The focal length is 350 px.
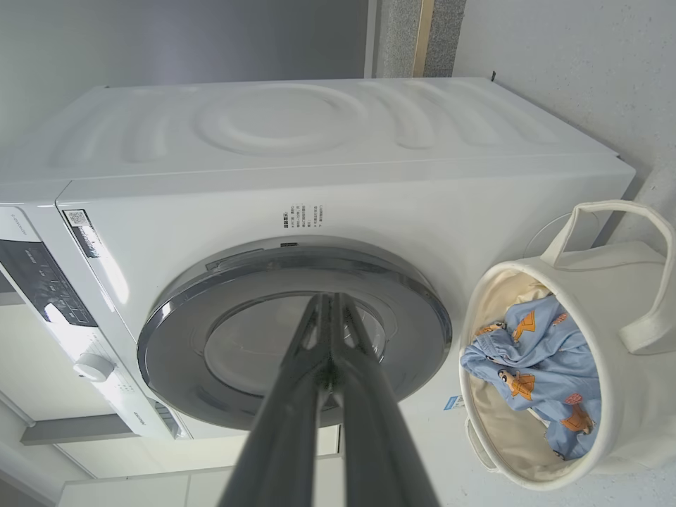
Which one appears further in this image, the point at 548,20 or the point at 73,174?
the point at 548,20

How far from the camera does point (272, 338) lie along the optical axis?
0.593m

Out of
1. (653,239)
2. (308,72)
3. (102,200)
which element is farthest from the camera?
(308,72)

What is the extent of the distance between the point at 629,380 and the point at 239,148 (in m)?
0.492

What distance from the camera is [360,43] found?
1.148 m

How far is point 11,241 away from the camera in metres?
0.388

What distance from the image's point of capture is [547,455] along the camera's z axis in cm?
47.8

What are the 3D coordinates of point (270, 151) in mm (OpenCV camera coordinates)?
(-91, -135, 458)

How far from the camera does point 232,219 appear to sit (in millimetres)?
401

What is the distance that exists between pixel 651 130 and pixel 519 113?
19.3cm

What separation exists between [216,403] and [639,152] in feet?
2.547

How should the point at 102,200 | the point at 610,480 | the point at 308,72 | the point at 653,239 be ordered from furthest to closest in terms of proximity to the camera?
the point at 308,72 → the point at 610,480 → the point at 653,239 → the point at 102,200

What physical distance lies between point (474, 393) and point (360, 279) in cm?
31.4

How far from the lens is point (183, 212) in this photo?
0.386 metres

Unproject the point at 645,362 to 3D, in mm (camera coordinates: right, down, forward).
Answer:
(279, 99, 312)

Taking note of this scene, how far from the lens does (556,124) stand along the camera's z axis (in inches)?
22.01

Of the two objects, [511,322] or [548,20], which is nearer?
[511,322]

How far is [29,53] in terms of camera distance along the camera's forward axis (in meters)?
0.977

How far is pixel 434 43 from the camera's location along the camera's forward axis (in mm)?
885

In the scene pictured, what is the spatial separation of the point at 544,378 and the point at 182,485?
86.42 inches

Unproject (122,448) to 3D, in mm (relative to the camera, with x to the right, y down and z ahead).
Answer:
(-1180, 1071, 1848)

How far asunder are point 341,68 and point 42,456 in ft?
7.759

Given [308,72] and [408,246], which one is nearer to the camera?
[408,246]
